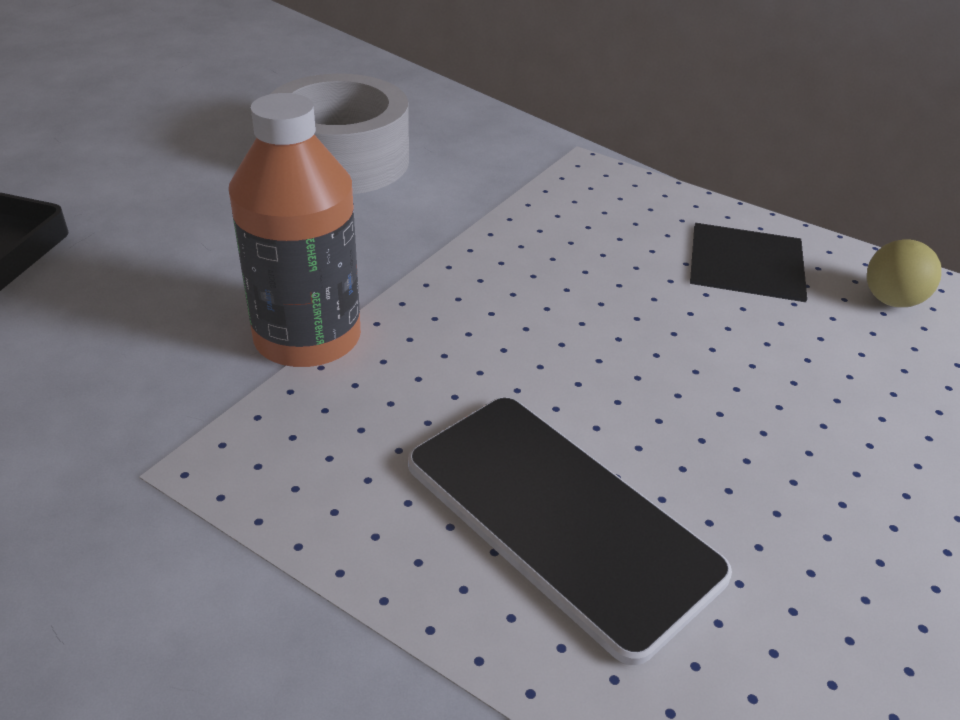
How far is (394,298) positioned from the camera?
551 mm

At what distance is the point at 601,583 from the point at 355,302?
212 millimetres

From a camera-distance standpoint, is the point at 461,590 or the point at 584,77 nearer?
the point at 461,590

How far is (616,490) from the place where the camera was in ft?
1.403

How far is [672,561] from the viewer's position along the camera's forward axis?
397mm

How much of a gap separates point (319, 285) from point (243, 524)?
131 millimetres

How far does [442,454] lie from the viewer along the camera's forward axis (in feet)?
1.446

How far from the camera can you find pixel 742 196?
92.9 centimetres

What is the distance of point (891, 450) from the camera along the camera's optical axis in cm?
46.8

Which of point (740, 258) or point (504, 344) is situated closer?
point (504, 344)

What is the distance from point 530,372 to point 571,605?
0.160 metres

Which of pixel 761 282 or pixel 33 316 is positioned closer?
pixel 33 316

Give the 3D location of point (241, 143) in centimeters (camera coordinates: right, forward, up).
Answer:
(-18.9, 70.0, 17.2)

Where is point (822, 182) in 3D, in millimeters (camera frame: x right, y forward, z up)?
(333, 860, 173)

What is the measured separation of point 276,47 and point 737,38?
44.5 cm

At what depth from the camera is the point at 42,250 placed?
57.1 centimetres

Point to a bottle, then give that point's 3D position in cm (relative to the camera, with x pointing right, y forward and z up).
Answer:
(296, 238), at (-9.2, 44.4, 6.1)

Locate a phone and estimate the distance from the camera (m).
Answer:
(572, 528), 0.409 m

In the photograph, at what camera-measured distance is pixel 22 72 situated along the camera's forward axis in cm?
78.4
